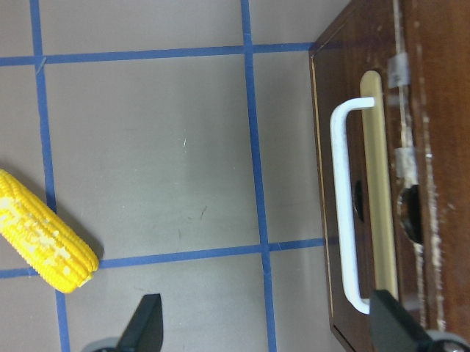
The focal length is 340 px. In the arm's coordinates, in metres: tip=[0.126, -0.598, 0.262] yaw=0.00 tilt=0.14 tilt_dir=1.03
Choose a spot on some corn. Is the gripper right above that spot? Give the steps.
Corn: pixel (40, 236)
Where the gripper would land: (234, 225)
Offset right in the image ≈ -0.203 m
Offset up in the image ≈ 0.002 m
Image right, in the arm's axes = (cos(yaw), sin(yaw)) = (cos(0.00), sin(0.00)) = (1.000, 0.000)
Image up, in the arm's axes = (-sin(yaw), cos(yaw)) = (0.000, 1.000)
Move = offset right × image right + offset up × image up = -0.203 × (1.000, 0.000) + 0.002 × (0.000, 1.000) = (-0.203, 0.002) m
Target = tip + move = (0.126, -0.598) + (-0.203, 0.002) = (-0.077, -0.596) m
Distance to move = √((-0.203)² + 0.002²) = 0.203 m
Lined up (within 0.02 m)? 0.203 ≥ 0.02, so no
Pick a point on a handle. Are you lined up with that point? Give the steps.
Handle: pixel (360, 303)
Where the gripper would land: (234, 225)
Offset right in the image ≈ 0.087 m
Offset up in the image ≈ -0.041 m
Image right, in the arm's axes = (cos(yaw), sin(yaw)) = (cos(0.00), sin(0.00)) = (1.000, 0.000)
Image up, in the arm's axes = (-sin(yaw), cos(yaw)) = (0.000, 1.000)
Move = offset right × image right + offset up × image up = 0.087 × (1.000, 0.000) + (-0.041) × (0.000, 1.000) = (0.087, -0.041) m
Target = tip + move = (0.126, -0.598) + (0.087, -0.041) = (0.213, -0.639) m
Distance to move = √(0.087² + (-0.041)²) = 0.096 m
Lined up (within 0.02 m)? 0.096 ≥ 0.02, so no
